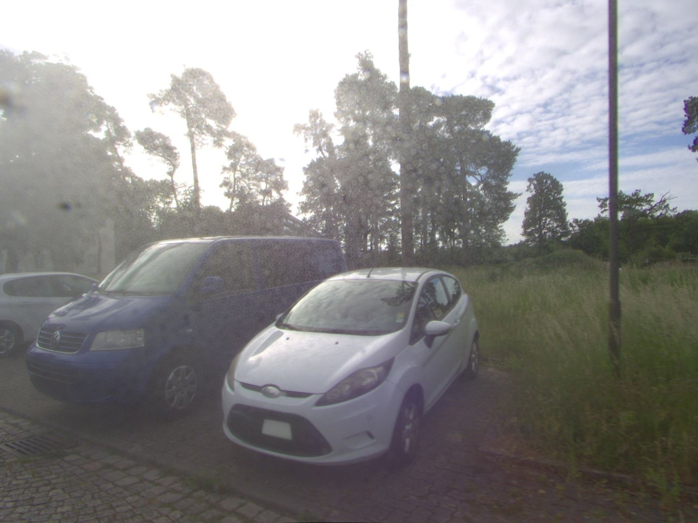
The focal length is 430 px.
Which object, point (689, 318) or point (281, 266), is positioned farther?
point (281, 266)

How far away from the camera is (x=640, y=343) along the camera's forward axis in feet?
13.9

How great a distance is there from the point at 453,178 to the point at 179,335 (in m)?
43.9

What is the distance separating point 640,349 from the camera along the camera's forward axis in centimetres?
419

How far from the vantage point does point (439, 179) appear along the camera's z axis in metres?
45.5

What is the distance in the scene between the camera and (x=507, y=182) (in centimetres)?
4639

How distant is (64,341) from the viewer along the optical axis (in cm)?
405

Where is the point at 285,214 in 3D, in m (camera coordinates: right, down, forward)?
(-9.26, -6.57, 62.03)

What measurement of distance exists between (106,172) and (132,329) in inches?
1130

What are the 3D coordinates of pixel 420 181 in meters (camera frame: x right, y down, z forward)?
(8.46, -9.20, 51.55)

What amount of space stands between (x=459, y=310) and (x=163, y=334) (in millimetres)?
3228

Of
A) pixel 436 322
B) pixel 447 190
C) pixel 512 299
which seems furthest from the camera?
pixel 447 190

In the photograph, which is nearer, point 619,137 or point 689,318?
point 689,318

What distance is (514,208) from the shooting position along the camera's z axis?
44.8 meters

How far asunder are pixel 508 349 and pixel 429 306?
2.17m

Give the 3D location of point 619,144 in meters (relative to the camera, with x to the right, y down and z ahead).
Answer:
(2.63, -1.10, 4.33)

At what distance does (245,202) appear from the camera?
69.5m

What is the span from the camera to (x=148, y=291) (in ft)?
15.2

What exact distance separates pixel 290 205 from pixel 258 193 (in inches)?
368

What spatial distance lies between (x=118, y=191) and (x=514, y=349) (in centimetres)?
6744

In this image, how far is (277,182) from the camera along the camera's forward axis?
6151 cm

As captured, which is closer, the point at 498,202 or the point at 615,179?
the point at 615,179

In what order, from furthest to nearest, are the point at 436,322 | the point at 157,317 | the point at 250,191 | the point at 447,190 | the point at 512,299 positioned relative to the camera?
the point at 250,191
the point at 447,190
the point at 512,299
the point at 157,317
the point at 436,322
